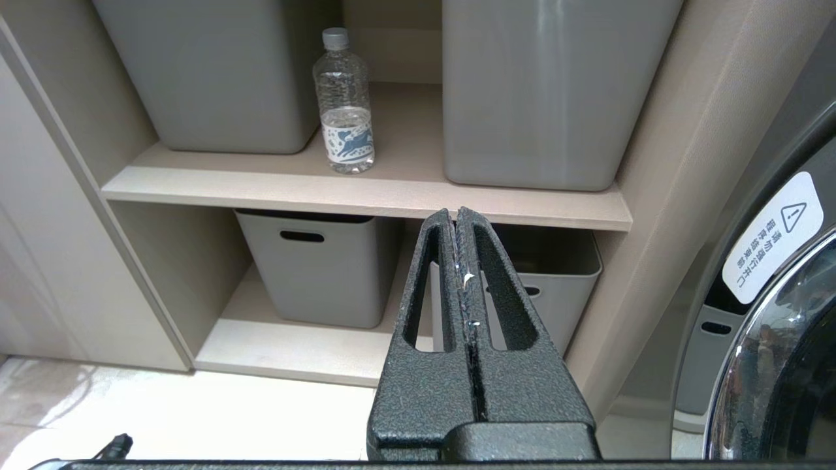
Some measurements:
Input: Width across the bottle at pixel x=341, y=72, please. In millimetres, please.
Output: 66 millimetres wide.
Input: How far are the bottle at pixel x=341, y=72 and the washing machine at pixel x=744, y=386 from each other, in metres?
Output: Around 0.514 metres, point to point.
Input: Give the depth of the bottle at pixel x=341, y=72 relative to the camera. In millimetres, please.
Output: Maybe 519 millimetres.
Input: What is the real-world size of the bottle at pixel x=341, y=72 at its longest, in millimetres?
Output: 192 millimetres.
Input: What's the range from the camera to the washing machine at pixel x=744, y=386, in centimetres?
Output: 30.3 centimetres.
